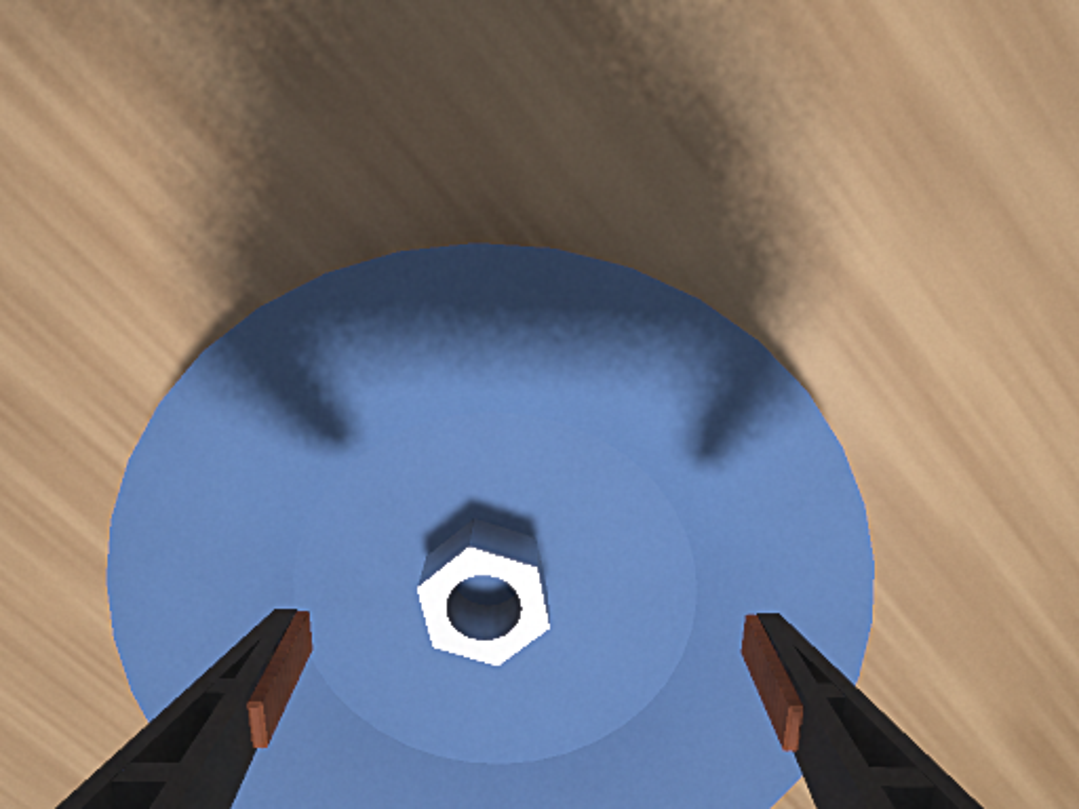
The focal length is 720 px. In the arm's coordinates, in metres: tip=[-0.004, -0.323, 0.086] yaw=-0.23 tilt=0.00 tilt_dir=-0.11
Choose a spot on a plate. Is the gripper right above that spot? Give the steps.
Plate: pixel (527, 439)
Going straight down, the gripper lands at: (529, 502)
Gap right in the picture ≈ 0.000 m
Gap up in the picture ≈ 0.014 m
Picture right, in the arm's axes = (cos(yaw), sin(yaw)) = (cos(-0.23), sin(-0.23)) = (0.974, -0.228)
Picture up, in the arm's axes = (-sin(yaw), cos(yaw)) = (0.228, 0.974)
Move = gap right × picture right + gap up × picture up = 0.000 × (0.974, -0.228) + 0.014 × (0.228, 0.974) = (0.003, 0.014) m
Target = tip + move = (-0.004, -0.323) + (0.003, 0.014) = (-0.001, -0.309) m
Length of the move = √(0.003² + 0.014²) = 0.014 m
Lined up (within 0.02 m)? 0.014 < 0.02, so yes
